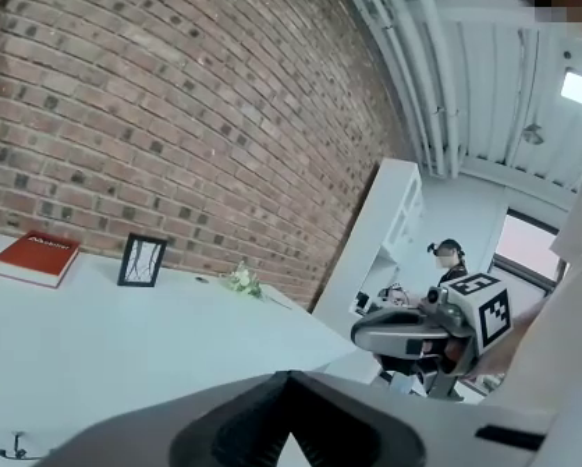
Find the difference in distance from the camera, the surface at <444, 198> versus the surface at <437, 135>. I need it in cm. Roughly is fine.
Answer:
60 centimetres.
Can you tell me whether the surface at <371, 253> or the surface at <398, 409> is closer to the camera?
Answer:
The surface at <398, 409>.
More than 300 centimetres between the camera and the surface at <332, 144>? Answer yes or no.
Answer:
No.
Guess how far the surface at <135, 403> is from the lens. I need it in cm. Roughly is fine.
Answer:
20 centimetres.
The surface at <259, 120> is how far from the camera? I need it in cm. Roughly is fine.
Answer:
86 centimetres.
